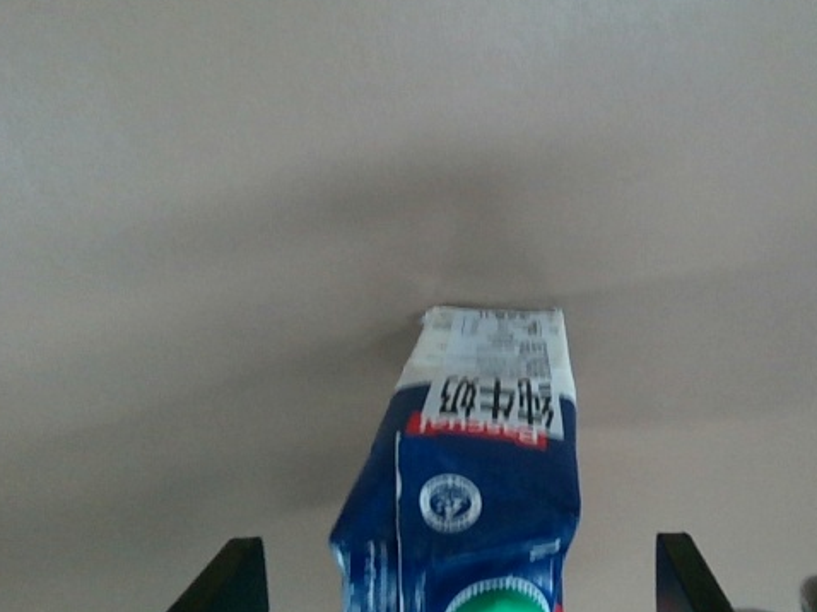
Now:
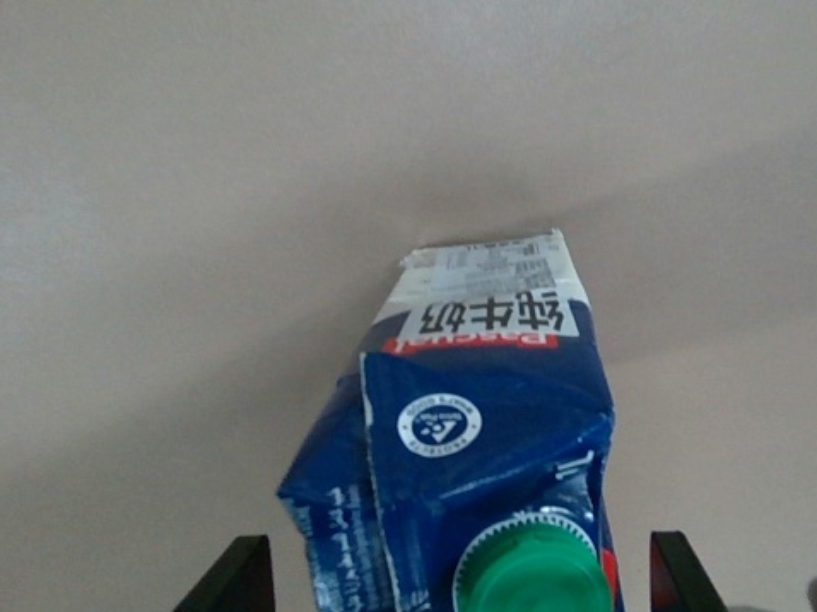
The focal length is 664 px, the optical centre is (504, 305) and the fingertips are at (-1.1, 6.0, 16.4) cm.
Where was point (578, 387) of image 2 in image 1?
[557, 487]
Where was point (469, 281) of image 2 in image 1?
[479, 354]
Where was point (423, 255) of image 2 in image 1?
[441, 314]
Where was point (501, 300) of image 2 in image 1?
[505, 386]
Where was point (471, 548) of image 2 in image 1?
[460, 601]
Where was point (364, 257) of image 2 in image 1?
[390, 303]
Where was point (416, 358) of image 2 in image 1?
[436, 440]
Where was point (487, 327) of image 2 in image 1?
[493, 416]
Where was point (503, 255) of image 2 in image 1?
[510, 330]
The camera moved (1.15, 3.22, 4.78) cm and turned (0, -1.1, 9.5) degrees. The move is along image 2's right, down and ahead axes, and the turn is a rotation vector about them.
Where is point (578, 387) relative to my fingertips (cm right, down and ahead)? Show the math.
In image 1: (557, 487)
Lens distortion: small
Corrected for the turn = (557, 487) rotated by (0, 1.1, -9.5) degrees = (599, 475)
Disparity in y = 475 - 387 = 88 px
Pixels from centre = 475 - 305 = 170 px
Depth = (focal length * move down - pixels from centre * move ahead) / disparity = (664 * 3.22 - 170 * 4.78) / 88 = (2138.08 - 812.6) / 88 = 1325.48 / 88 = 15.1 cm
Right of the camera = (x - centre x) * depth / focal length = (578 - 504) * 15.1 / 664 = 1.7 cm
Down from the camera = (y - centre y) * depth / focal length = (387 - 305) * 15.1 / 664 = 1.9 cm
Offset = (right, down, depth) - fingertips = (1.7, 1.9, 15.1) - (-1.1, 6.0, 16.4) = (2.8, -4.1, -1.3) cm
Would closing now pinch that exact spot? no
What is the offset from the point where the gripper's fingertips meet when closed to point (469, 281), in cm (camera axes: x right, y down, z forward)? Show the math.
In image 1: (479, 354)
Lens distortion: small
Corrected for the turn = (479, 354) rotated by (0, 1.1, -9.5) degrees = (500, 356)
Disparity in y = 356 - 281 = 75 px
Pixels from centre = 356 - 305 = 51 px
Depth = (focal length * move down - pixels from centre * move ahead) / disparity = (664 * 3.22 - 51 * 4.78) / 75 = (2138.08 - 243.78) / 75 = 1894.3 / 75 = 25.3 cm
Right of the camera = (x - centre x) * depth / focal length = (469 - 504) * 25.3 / 664 = -1.3 cm
Down from the camera = (y - centre y) * depth / focal length = (281 - 305) * 25.3 / 664 = -0.9 cm
Offset = (right, down, depth) - fingertips = (-1.3, -0.9, 25.3) - (-1.1, 6.0, 16.4) = (-0.2, -6.9, 8.9) cm
Would closing now pinch that exact spot? no
